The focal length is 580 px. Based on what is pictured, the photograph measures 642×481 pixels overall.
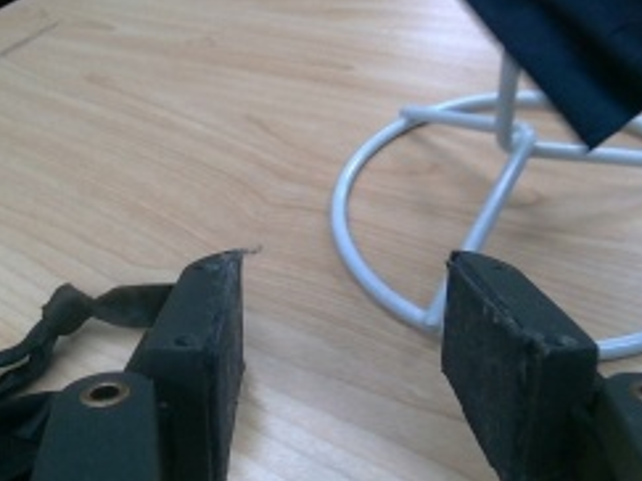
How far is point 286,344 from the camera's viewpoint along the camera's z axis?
17.8 centimetres

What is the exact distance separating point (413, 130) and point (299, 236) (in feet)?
0.25

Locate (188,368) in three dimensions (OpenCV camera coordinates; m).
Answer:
(-0.017, 0.016, 0.071)

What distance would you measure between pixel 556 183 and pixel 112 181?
0.18 m

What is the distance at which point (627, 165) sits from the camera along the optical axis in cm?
21.8

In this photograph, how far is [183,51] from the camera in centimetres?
33.7

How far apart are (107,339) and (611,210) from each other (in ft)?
0.58

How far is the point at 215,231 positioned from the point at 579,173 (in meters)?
0.14

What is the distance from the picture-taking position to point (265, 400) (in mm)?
164

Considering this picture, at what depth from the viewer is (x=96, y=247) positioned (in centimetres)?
22.1

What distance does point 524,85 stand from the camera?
0.26m

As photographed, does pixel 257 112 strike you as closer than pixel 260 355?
No

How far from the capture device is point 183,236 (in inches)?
8.67

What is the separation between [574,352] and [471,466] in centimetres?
8.6

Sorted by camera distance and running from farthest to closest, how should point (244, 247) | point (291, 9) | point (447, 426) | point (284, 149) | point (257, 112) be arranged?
point (291, 9), point (257, 112), point (284, 149), point (244, 247), point (447, 426)

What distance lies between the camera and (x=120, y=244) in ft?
0.72

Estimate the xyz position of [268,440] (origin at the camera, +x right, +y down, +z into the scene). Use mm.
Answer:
(-15, 55, 155)

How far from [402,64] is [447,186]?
9.7cm

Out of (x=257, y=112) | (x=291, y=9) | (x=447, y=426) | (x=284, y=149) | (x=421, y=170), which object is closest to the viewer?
(x=447, y=426)

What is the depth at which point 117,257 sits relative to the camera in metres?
0.21

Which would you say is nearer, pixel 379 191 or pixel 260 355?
pixel 260 355

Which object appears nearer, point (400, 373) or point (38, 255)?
point (400, 373)

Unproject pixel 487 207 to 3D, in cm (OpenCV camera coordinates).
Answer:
(5.1, -1.0, 18.0)
